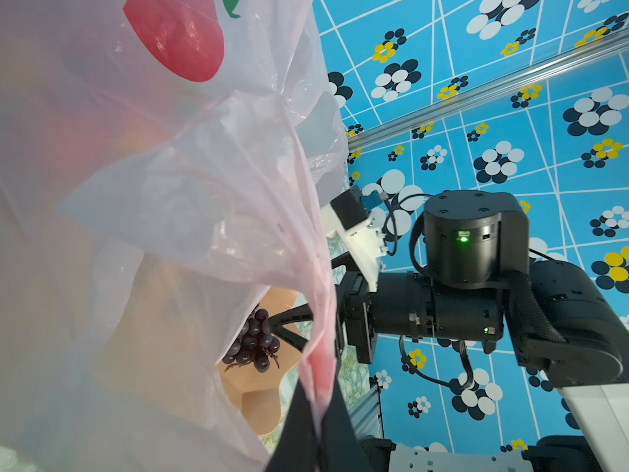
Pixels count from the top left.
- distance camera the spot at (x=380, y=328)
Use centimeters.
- Somewhere near 25.2cm.
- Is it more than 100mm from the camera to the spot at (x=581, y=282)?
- Yes
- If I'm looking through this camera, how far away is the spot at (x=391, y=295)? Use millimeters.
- The depth is 247mm.
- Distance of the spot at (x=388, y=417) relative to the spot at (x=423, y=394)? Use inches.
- Roughly 4.9in.
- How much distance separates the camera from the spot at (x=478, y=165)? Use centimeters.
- Roughly 72.1cm.
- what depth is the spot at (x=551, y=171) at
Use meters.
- Close to 0.637m.
